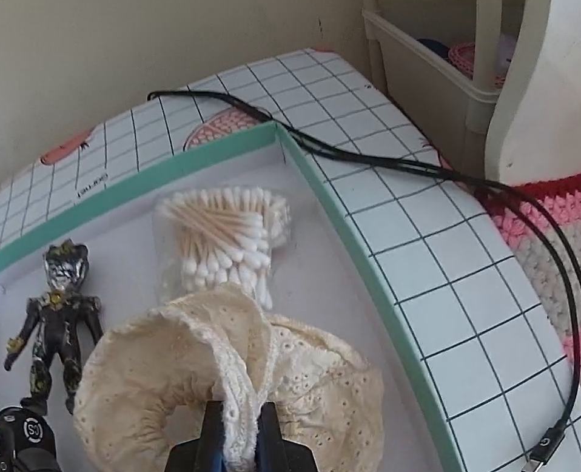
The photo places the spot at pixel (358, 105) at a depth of 26.7 centimeters.
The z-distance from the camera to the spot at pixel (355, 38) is 41.2 centimeters.
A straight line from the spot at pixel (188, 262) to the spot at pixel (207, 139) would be 14.0 centimeters long.
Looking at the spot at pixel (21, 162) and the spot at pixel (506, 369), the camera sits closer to the spot at pixel (506, 369).
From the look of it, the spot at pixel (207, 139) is 26.9 centimeters from the camera.
